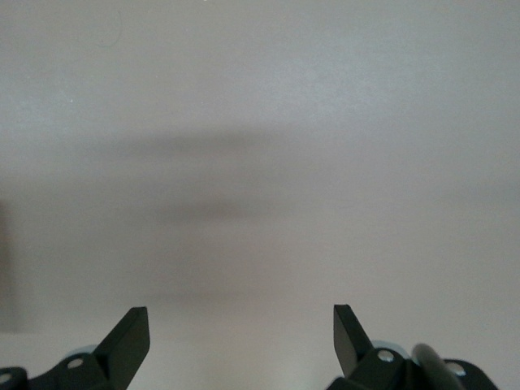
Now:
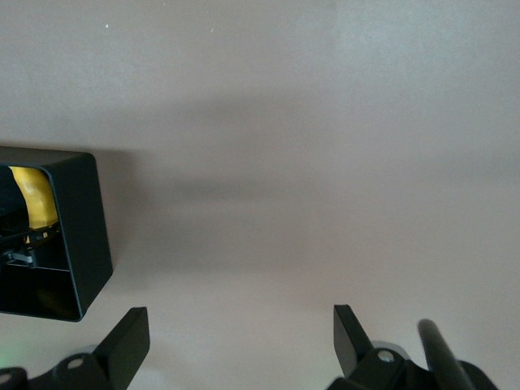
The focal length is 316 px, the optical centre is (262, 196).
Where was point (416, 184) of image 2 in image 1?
[252, 235]
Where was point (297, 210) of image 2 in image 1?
[154, 257]
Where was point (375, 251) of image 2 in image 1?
[226, 294]
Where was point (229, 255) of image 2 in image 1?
[95, 298]
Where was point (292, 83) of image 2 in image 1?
[140, 147]
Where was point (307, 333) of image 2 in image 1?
[174, 374]
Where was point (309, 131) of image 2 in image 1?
[158, 187]
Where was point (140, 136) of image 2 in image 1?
[8, 186]
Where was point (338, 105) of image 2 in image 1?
[180, 167]
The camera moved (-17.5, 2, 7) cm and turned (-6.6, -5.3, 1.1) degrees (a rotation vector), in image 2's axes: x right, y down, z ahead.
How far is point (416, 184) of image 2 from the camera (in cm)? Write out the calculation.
Same point in image 1: (252, 235)
Lens distortion: small
Without the rotation = (252, 235) rotated by (6.6, 5.3, -1.1) degrees = (282, 198)
Shift in x = 282 − 416 = -134 px
Pixels from centre = 282 − 262 = 20 px
Depth = (focal length × move right − pixels from centre × move ahead) ÷ shift = (316 × (-17.5) − 20 × 7) ÷ (-134) = (-5530 − 140) ÷ (-134) = -5670 ÷ (-134) = 42.3 cm
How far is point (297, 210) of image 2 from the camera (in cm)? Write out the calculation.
Same point in image 1: (154, 257)
Lens distortion: small
Without the rotation = (154, 257) rotated by (6.6, 5.3, -1.1) degrees = (188, 220)
Shift in x = 188 − 297 = -109 px
Pixels from centre = 188 − 262 = -74 px
Depth = (focal length × move right − pixels from centre × move ahead) ÷ shift = (316 × (-17.5) − (-74) × 7) ÷ (-109) = (-5530 − (-518)) ÷ (-109) = -5012 ÷ (-109) = 46.0 cm
